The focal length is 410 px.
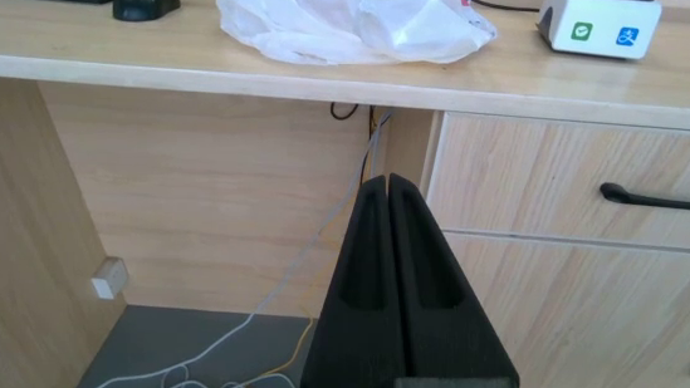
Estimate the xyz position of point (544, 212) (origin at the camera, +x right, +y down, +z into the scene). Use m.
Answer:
(0.206, 0.019, 0.412)

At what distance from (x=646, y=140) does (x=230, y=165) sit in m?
0.84

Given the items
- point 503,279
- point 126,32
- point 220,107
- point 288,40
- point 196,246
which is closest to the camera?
point 288,40

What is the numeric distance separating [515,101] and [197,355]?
3.899ft

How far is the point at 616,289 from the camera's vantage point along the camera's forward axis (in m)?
0.49

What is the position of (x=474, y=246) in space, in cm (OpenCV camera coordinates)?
(14.4, 5.9, 45.0)

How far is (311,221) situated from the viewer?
1.08 m

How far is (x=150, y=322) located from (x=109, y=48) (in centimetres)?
112.7

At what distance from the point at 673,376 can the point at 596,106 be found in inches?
19.99

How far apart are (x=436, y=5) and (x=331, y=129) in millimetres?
619

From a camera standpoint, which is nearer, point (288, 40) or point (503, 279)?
point (288, 40)

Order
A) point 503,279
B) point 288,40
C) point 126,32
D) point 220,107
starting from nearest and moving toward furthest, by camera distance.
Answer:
point 288,40 → point 126,32 → point 503,279 → point 220,107

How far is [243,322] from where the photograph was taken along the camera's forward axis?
1.29 m

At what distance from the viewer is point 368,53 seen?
34.4 cm

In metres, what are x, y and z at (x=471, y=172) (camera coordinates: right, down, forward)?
(0.121, -0.020, 0.386)

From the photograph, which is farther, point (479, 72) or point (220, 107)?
point (220, 107)

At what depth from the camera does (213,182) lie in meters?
1.03

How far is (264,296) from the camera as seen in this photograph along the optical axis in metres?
1.30

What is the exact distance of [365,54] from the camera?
345 mm

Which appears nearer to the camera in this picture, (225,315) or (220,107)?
(220,107)

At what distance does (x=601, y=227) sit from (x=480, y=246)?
12.7 centimetres

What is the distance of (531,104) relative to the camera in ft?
1.11

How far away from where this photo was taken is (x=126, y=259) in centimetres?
123.6
